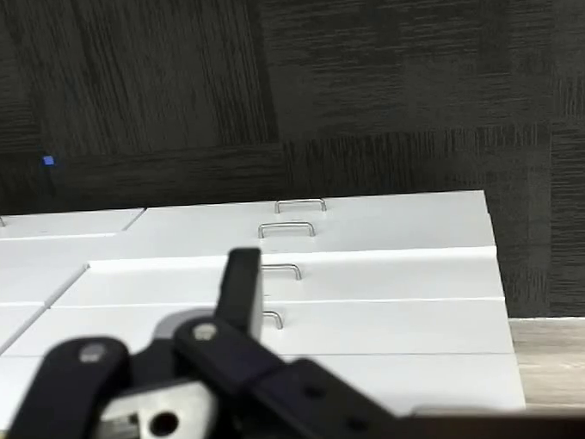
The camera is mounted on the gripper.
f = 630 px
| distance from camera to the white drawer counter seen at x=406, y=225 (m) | 1.2 |
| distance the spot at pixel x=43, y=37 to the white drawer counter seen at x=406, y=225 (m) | 1.0 |
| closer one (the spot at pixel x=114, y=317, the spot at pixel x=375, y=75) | spot at pixel x=114, y=317 |
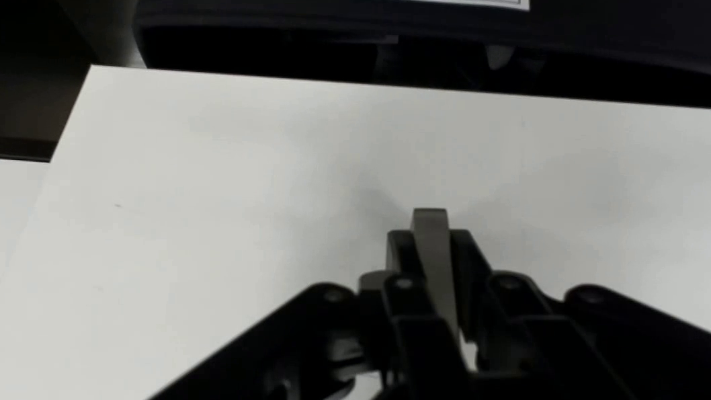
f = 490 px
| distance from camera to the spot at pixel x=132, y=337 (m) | 0.2 |
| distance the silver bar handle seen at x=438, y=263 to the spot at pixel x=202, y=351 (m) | 0.1 |
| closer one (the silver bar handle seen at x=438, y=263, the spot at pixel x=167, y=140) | silver bar handle seen at x=438, y=263 |
